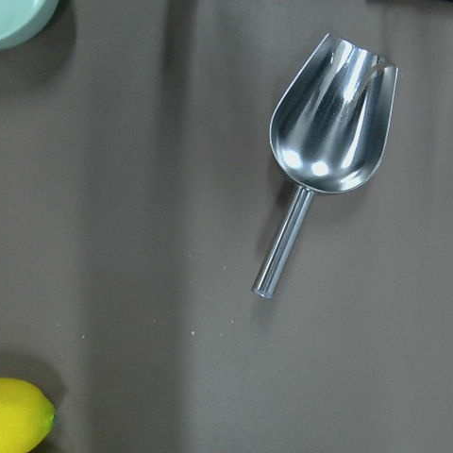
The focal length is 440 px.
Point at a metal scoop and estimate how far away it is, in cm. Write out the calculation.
Pixel: (334, 131)
Edges: (253, 285), (369, 52)
Apparent size = sqrt((369 - 253)^2 + (285 - 52)^2) = 260 px
Actual size: about 22.4 cm
Distance from the camera = focal length * actual size / apparent size = 440 * 22.4 / 260 = 37.9 cm
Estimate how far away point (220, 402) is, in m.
0.397
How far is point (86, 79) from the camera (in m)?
0.384
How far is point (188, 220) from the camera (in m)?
0.392
